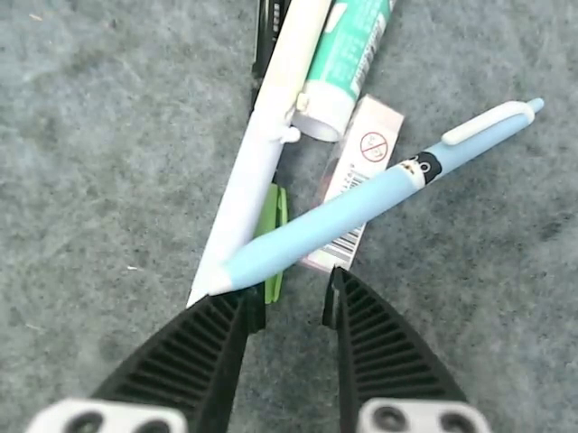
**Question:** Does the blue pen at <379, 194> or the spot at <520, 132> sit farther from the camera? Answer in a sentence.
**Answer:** Of the blue pen at <379, 194> and the spot at <520, 132>, the more remote from the camera is the spot at <520, 132>.

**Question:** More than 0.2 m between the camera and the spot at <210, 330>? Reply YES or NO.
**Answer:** NO

